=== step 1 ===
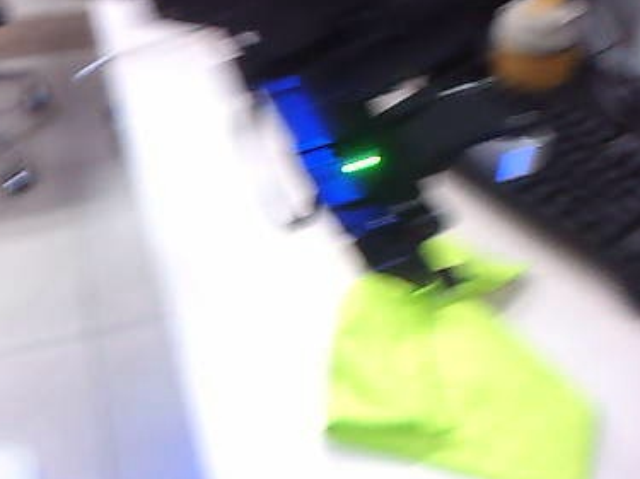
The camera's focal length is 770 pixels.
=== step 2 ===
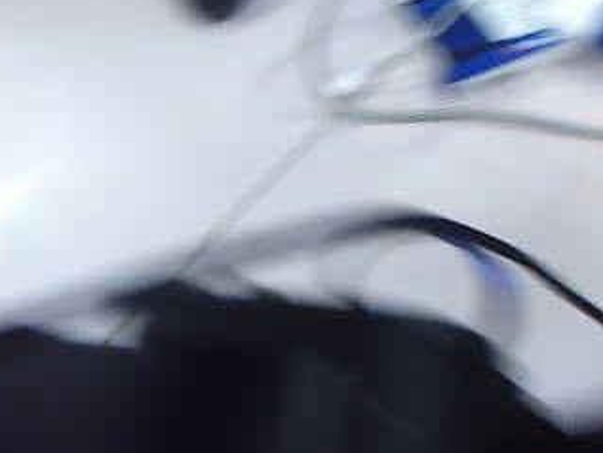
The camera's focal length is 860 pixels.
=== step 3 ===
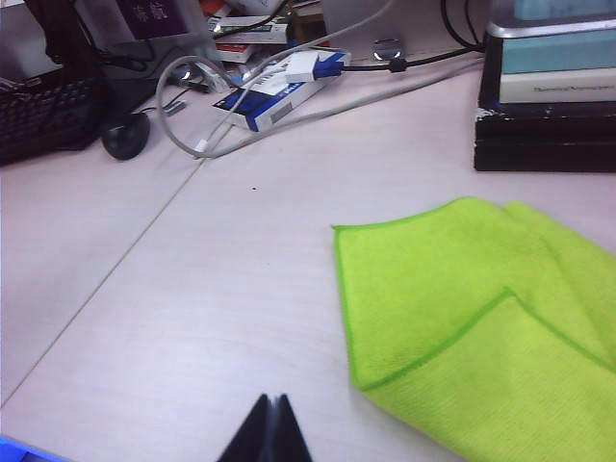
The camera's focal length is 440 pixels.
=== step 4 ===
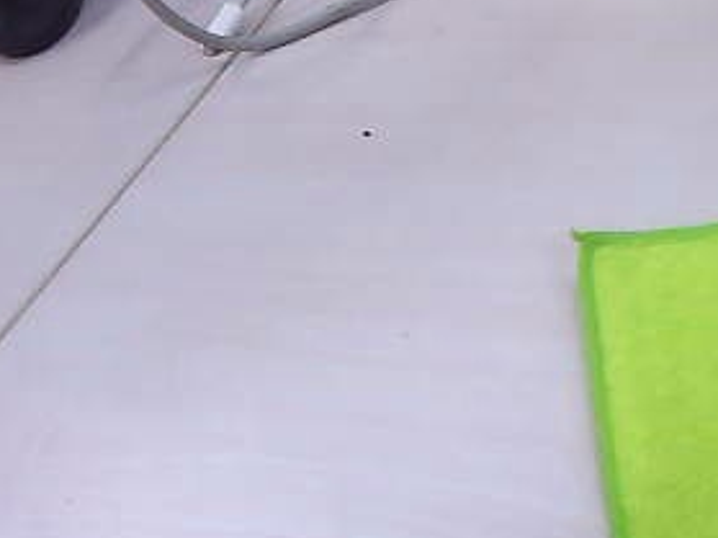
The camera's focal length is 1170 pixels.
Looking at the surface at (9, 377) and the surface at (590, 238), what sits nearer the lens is the surface at (590, 238).
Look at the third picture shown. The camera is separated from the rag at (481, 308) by 26.8cm.
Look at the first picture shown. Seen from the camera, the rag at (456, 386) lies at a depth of 58.8cm.
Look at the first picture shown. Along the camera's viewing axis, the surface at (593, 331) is 63.8cm out.
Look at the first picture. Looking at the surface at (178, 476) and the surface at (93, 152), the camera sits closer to the surface at (178, 476).
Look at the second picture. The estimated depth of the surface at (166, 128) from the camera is 58.6cm.
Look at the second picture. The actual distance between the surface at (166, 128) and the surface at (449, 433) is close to 47.1cm.
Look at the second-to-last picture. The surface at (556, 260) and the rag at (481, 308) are 7.0cm apart.
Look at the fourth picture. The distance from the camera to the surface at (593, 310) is 35.9cm.
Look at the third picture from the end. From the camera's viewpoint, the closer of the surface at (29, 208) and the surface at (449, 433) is the surface at (449, 433).
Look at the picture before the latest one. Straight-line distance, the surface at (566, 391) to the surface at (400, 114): 36.6cm.
